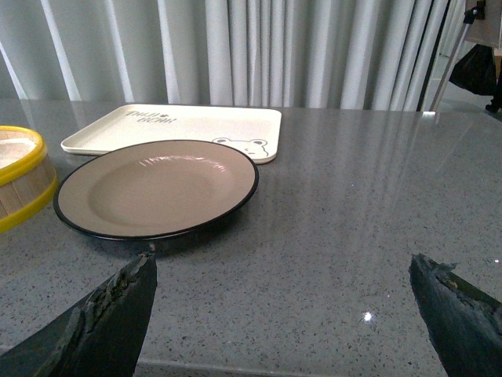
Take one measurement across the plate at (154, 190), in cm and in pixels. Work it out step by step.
Real span ≈ 21.4 cm
Edge pixels: (54, 200), (257, 180)
Apparent span = sqrt((257 - 54)^2 + (200 - 180)^2) = 204 px
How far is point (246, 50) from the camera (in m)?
0.723
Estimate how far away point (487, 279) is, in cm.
29.3
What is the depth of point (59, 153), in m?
0.546
